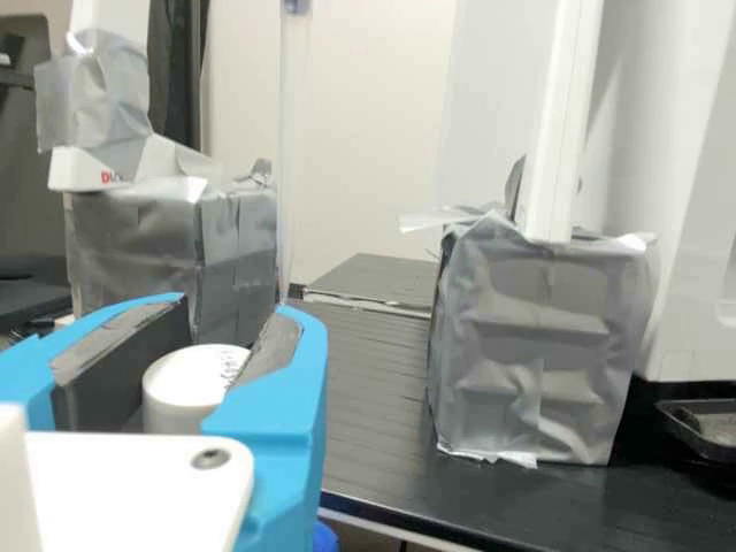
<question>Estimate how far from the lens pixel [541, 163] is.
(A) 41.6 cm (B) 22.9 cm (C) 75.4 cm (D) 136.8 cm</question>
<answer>B</answer>
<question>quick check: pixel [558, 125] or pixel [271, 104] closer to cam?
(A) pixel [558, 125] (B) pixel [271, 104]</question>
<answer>A</answer>
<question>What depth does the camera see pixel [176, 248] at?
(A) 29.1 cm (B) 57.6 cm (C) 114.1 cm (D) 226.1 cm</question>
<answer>A</answer>
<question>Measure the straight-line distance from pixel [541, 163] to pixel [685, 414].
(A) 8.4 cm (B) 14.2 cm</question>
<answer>B</answer>
